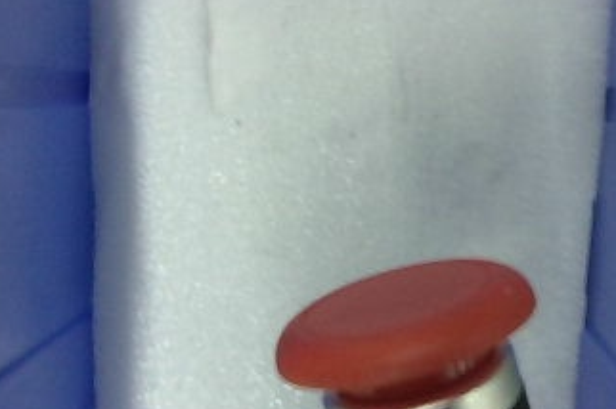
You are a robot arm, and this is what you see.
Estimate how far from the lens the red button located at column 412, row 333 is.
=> Around 137 millimeters.
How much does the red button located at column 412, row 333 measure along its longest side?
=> Around 44 millimeters.
